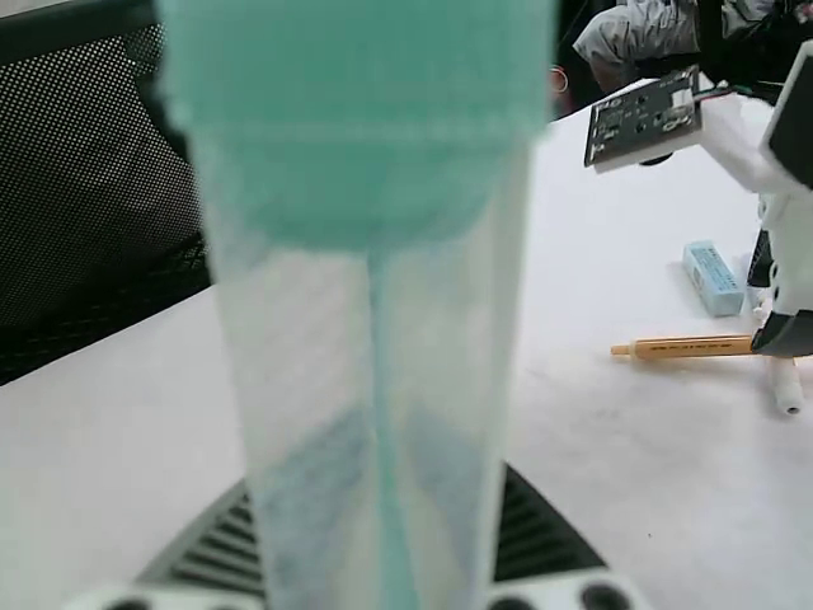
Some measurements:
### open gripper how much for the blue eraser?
0.9 in

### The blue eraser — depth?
13.4 in

